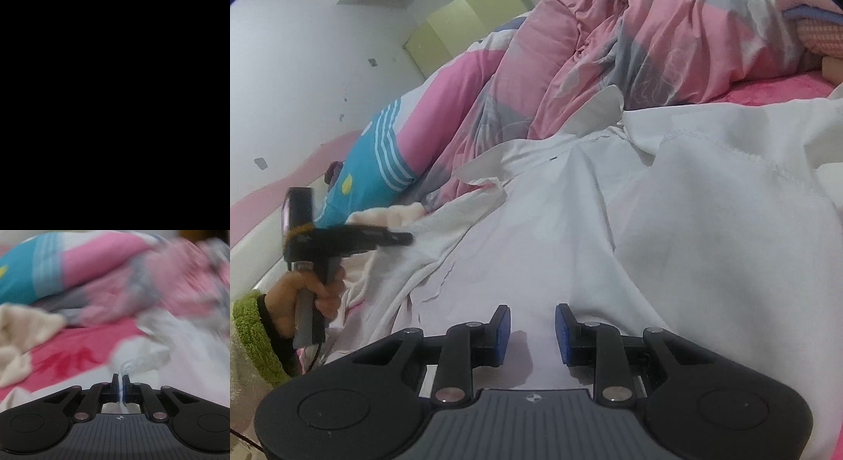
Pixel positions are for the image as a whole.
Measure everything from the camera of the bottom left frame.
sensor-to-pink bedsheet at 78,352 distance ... 28.1 cm
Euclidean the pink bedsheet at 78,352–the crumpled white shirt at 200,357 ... 27.6 cm
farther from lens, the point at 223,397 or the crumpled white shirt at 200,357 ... the crumpled white shirt at 200,357
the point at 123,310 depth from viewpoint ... 36.8 cm
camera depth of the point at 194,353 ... 26.7 cm
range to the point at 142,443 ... 4.1 cm
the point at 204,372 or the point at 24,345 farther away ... the point at 24,345
